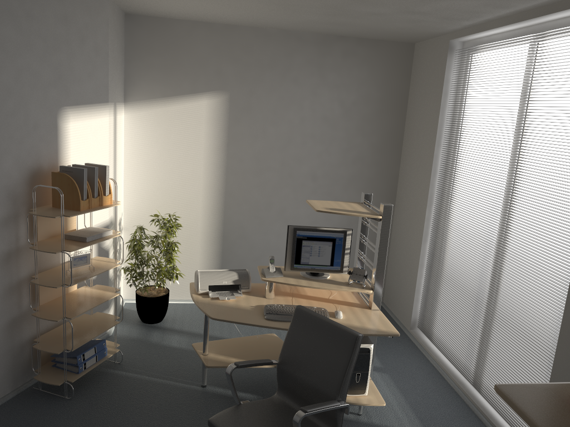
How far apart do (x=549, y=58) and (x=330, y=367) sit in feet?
8.63

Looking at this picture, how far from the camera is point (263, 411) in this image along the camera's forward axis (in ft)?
9.10

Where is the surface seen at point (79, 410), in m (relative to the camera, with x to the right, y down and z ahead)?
(-1.46, 1.40, 3.50)

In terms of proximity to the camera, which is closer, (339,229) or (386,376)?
(339,229)

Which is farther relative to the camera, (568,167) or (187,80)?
(187,80)

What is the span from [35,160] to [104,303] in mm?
1568

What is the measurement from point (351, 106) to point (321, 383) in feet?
11.2

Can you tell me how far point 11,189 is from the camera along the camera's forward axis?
3.38 meters

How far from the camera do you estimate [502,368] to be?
365cm

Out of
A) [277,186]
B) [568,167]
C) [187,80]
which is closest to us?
[568,167]

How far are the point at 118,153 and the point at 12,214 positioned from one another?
150 centimetres

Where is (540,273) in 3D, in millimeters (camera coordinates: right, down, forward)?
(1709, 404, 3305)

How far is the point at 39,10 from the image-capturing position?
134 inches

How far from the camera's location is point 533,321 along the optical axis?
3.34 m

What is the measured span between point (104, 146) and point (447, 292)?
332 cm

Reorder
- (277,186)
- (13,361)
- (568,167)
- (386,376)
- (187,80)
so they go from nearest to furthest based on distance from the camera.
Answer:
1. (568,167)
2. (13,361)
3. (386,376)
4. (187,80)
5. (277,186)

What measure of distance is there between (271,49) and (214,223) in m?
1.94

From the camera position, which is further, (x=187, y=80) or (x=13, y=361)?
(x=187, y=80)

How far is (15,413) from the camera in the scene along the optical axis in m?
3.42

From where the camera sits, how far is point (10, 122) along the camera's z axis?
3290 mm

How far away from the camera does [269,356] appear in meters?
3.90

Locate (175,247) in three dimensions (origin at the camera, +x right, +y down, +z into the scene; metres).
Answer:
(-1.09, 0.34, 4.92)

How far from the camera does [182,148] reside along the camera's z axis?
5166 mm
